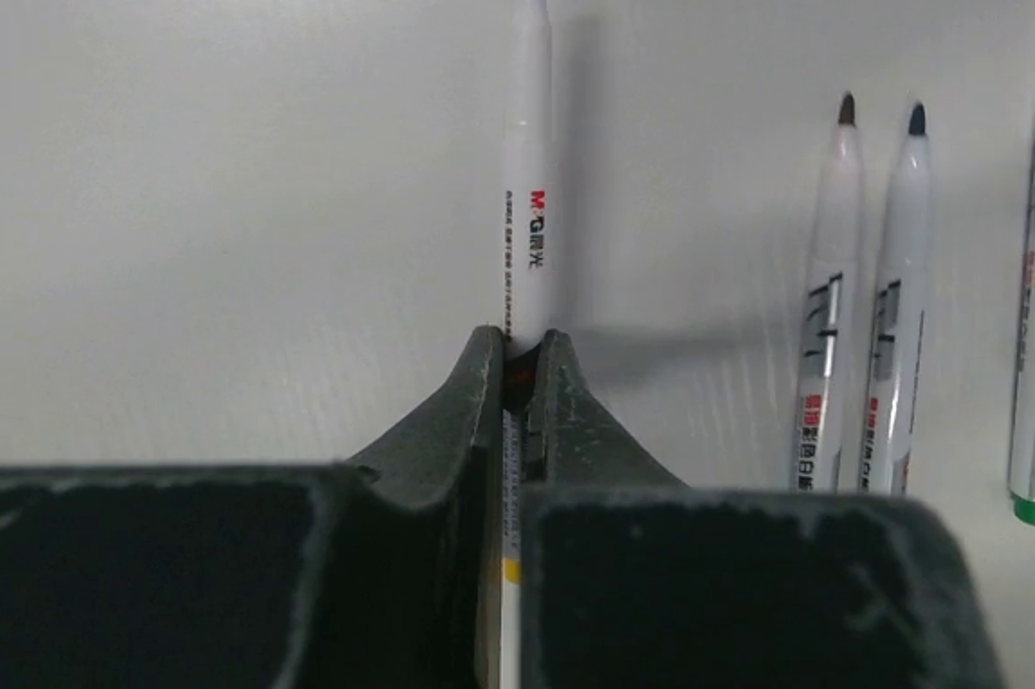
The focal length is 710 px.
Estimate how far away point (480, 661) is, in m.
0.076
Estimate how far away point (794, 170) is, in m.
0.156
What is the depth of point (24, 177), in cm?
16.1
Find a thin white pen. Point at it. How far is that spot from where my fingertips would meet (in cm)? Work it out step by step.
Where the fingertips would meet: pixel (564, 350), depth ~ 14.9 cm
Thin white pen: pixel (835, 248), depth ~ 15.7 cm
Forward = object depth - fingertip depth = 15.7 - 14.9 = 0.8 cm
Right of the fingertips ~ 6.1 cm
Down from the fingertips ~ -2.2 cm
Straight-line distance = sqrt(forward**2 + right**2 + down**2) = sqrt(0.8**2 + 6.1**2 + (-2.2)**2) = 6.5 cm
